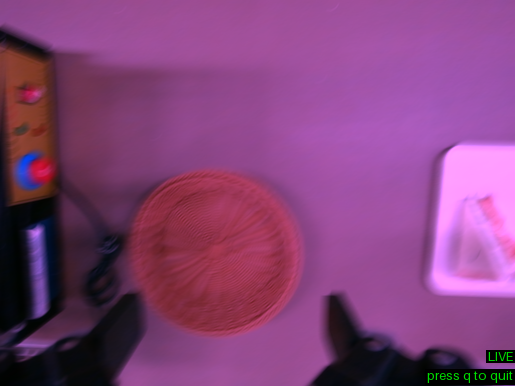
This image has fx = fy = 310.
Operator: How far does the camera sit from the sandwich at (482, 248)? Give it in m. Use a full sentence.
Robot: As far as I can tell, the sandwich at (482, 248) is 0.517 m from the camera.
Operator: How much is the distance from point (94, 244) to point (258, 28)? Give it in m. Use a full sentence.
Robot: The vector from point (94, 244) to point (258, 28) has a length of 0.489 m.
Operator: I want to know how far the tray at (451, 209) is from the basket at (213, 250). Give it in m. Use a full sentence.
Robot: As the crow flies, the tray at (451, 209) to the basket at (213, 250) is 0.426 m.
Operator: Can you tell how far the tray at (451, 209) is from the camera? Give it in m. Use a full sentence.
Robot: From the viewpoint of this photo, the tray at (451, 209) is 0.543 m away.
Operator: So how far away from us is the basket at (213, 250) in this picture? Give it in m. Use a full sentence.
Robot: From the lens, the basket at (213, 250) is about 0.561 m away.
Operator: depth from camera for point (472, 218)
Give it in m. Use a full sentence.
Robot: Along the camera's viewing axis, point (472, 218) is 0.532 m out.
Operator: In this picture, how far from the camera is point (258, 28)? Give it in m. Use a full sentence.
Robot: Point (258, 28) is at a depth of 0.514 m.
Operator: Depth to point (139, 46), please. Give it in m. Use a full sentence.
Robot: The distance between the camera and point (139, 46) comes out to 0.529 m.
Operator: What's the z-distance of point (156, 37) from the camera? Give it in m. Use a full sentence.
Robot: The distance between the lens and point (156, 37) is 0.525 m.
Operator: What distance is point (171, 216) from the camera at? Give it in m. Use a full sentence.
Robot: As far as I can tell, point (171, 216) is 0.559 m from the camera.
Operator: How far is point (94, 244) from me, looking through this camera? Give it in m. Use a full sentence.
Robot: The image puts point (94, 244) at a depth of 0.590 m.
